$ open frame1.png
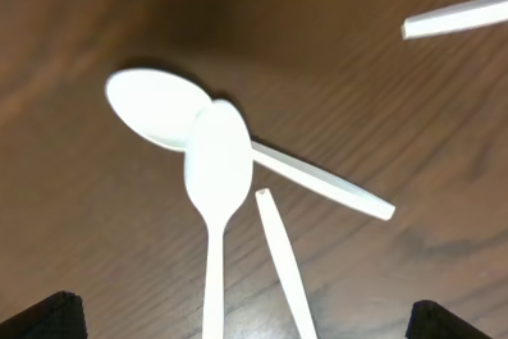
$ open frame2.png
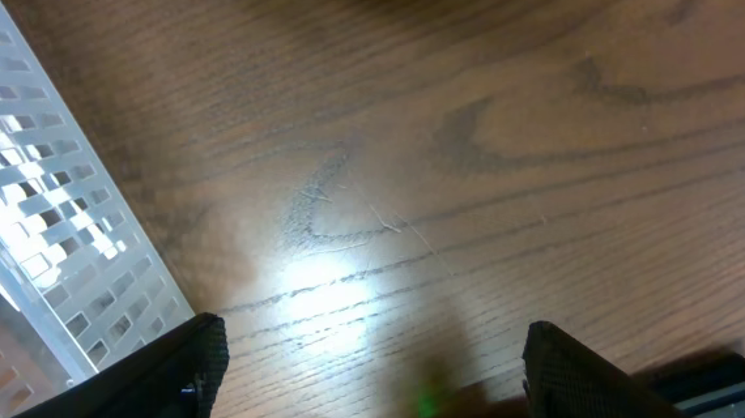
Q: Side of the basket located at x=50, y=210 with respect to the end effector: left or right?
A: left
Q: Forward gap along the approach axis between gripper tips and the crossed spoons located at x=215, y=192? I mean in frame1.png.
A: 13.3cm
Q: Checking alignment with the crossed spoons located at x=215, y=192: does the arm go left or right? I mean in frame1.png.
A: left
